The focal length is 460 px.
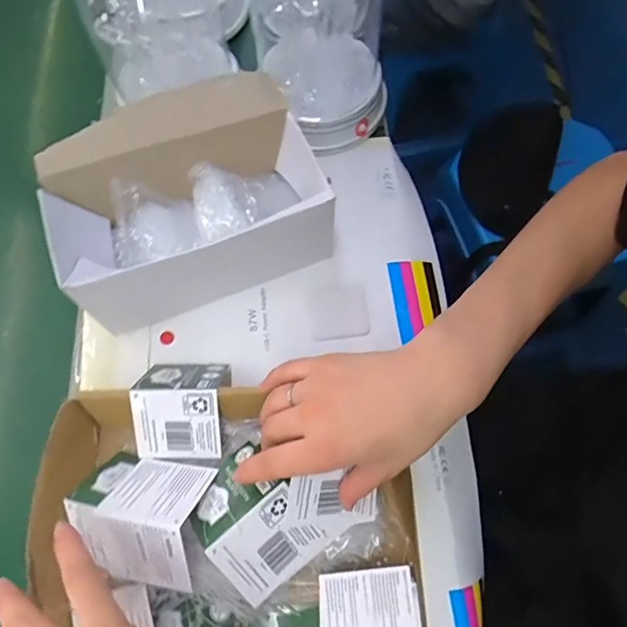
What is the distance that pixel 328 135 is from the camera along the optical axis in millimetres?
499

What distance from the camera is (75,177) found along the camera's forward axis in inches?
15.95

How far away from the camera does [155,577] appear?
34.6cm

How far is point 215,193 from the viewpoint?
0.435 meters

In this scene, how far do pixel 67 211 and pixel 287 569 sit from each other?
0.353m

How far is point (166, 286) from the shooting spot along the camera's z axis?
45.5 cm

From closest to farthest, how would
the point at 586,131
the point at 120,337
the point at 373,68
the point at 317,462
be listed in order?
the point at 317,462 → the point at 120,337 → the point at 373,68 → the point at 586,131

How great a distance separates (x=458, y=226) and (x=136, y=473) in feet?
2.237

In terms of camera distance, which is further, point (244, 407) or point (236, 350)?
point (236, 350)

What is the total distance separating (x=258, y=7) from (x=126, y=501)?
0.451 metres

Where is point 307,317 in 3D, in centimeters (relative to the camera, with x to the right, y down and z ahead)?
(-0.6, 0.4, 45.8)

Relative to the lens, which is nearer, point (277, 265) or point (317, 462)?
point (317, 462)

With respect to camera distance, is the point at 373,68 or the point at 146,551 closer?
the point at 146,551

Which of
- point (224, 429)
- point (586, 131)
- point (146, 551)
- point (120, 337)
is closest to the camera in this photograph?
point (146, 551)

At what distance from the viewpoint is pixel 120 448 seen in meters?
0.414

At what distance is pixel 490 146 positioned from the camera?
1.186 meters

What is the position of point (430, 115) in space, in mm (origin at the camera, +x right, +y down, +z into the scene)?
(291, -492, 1146)

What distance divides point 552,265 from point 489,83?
84.1cm

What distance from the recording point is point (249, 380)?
0.448 m

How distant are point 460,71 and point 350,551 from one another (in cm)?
100.3

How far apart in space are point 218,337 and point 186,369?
0.052m

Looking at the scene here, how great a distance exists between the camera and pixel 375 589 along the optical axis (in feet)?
1.152

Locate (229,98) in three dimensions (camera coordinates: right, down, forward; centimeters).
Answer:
(-7.9, -20.2, 43.3)
